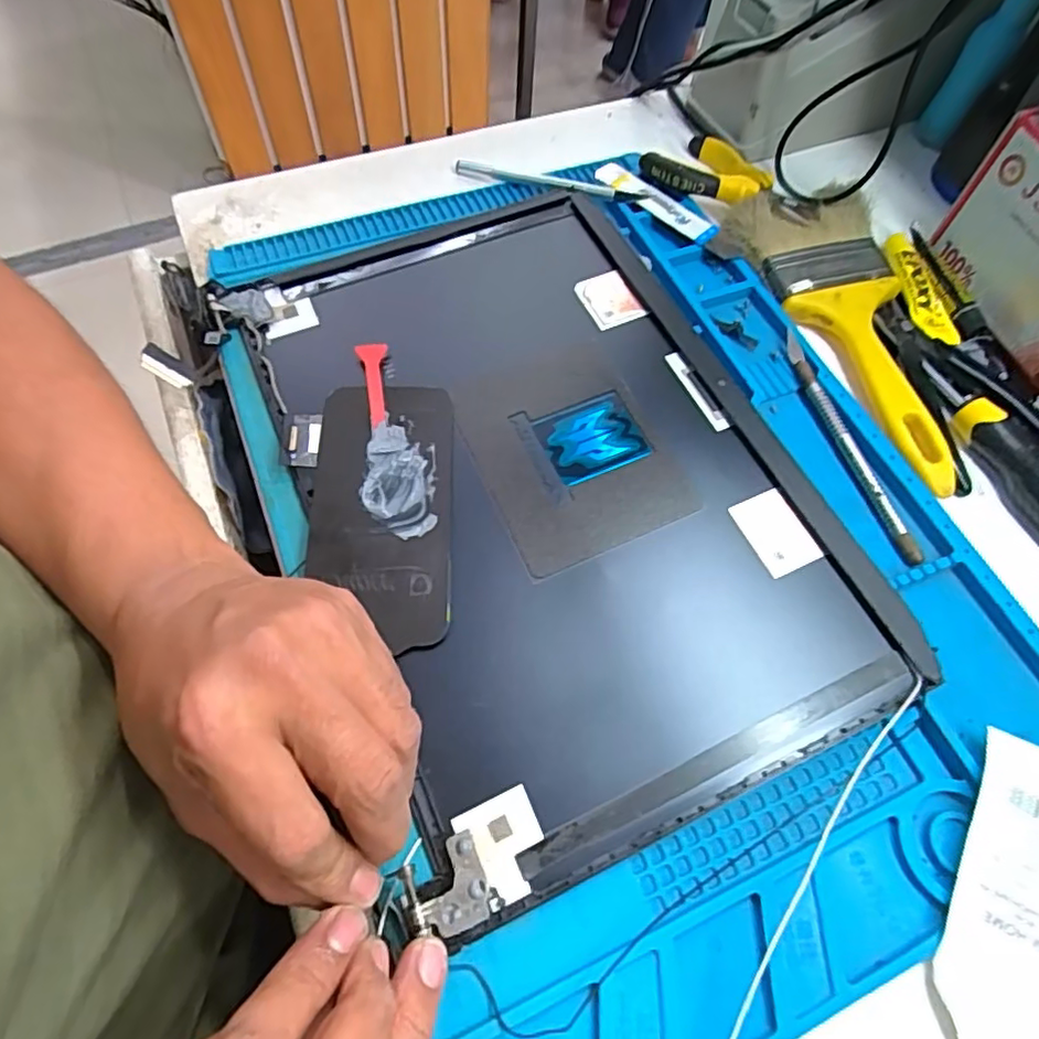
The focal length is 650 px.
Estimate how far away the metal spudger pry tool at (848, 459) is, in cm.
35.7
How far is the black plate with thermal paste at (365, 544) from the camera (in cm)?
32.4
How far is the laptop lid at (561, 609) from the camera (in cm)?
34.1
